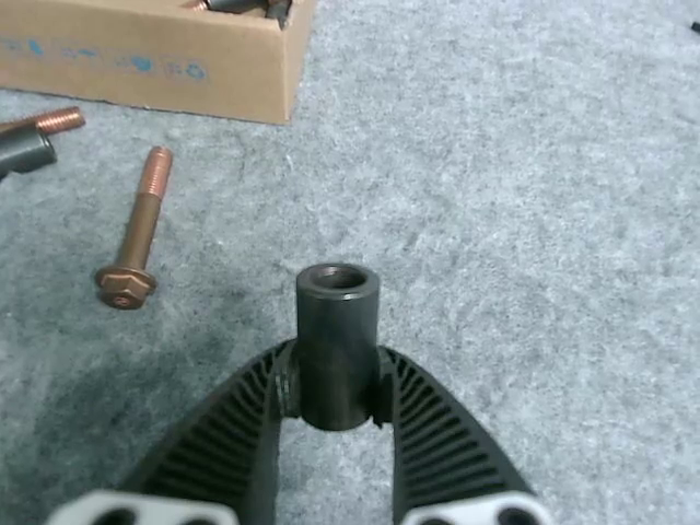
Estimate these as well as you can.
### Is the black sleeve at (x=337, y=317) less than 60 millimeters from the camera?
No.

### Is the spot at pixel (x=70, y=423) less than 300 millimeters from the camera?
Yes.

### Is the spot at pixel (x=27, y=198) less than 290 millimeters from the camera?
Yes.

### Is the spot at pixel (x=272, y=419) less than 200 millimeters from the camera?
Yes.

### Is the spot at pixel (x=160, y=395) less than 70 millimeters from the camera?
No.

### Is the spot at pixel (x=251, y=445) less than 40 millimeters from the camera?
No.

